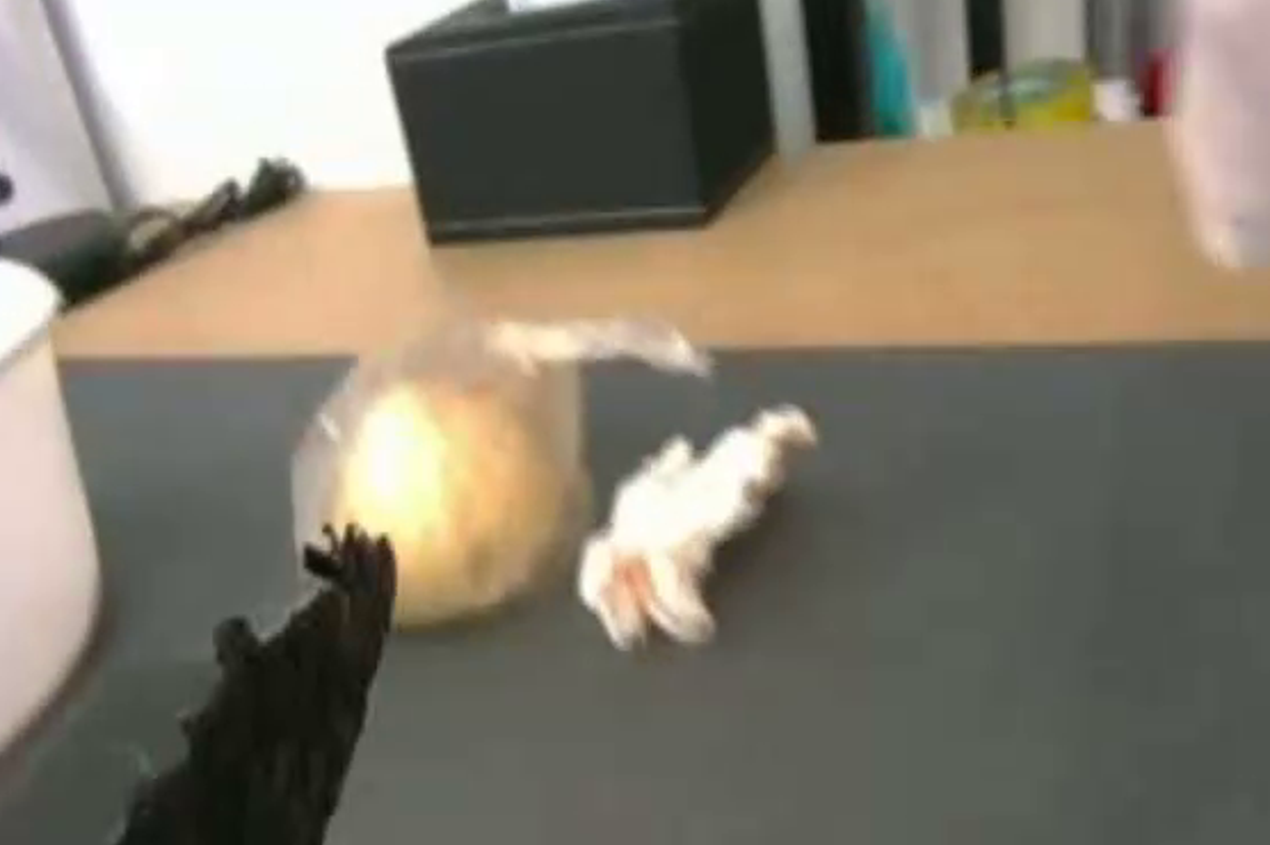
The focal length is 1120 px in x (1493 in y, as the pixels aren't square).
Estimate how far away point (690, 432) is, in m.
0.426
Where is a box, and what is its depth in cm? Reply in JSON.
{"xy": [613, 113], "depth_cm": 60.9}
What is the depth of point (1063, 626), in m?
0.310
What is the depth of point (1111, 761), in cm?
27.2
